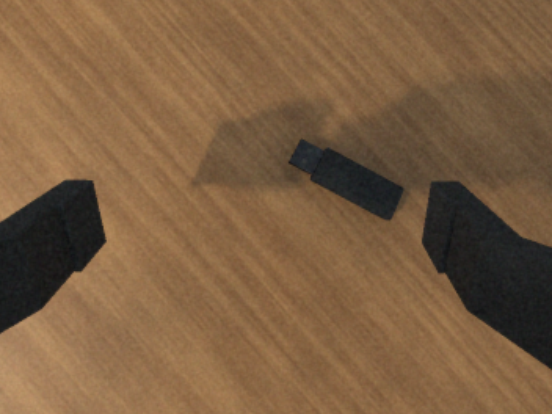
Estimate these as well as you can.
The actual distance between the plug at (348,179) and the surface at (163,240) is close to 8.3cm.
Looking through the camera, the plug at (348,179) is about 15.4cm away.
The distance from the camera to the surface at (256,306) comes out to 15.7cm.
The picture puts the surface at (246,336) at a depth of 15.7cm.
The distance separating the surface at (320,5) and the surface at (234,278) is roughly 13.7cm.
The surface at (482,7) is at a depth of 17.2cm.
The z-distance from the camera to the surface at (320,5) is 16.4cm.
